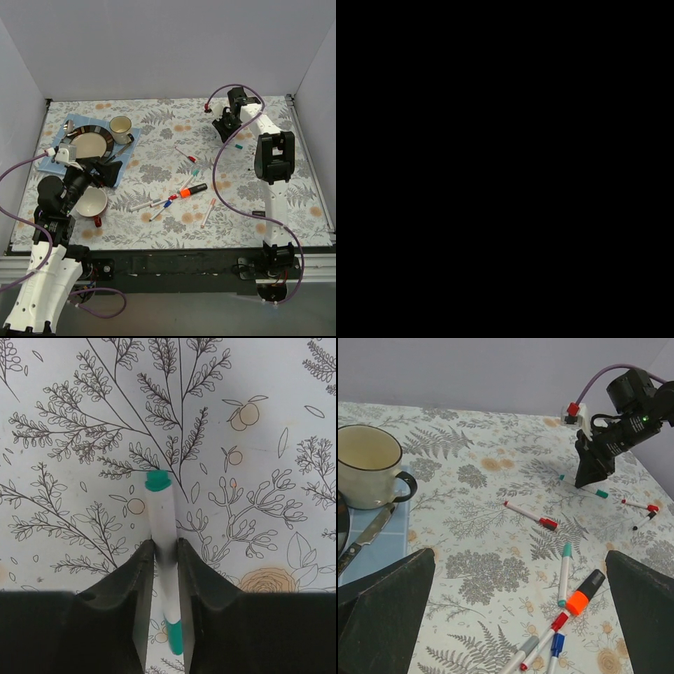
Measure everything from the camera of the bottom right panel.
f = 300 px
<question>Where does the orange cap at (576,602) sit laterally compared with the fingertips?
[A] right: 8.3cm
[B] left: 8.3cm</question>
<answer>[A]</answer>
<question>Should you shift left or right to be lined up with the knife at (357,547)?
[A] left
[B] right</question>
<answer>[A]</answer>
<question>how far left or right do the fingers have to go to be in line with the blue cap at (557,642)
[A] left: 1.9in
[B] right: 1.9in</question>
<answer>[B]</answer>
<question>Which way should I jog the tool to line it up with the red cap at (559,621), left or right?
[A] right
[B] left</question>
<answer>[A]</answer>
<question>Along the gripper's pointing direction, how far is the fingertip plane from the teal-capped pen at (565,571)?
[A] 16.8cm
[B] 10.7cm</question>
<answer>[A]</answer>
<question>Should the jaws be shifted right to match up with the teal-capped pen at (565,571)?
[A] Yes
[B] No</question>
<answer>[A]</answer>
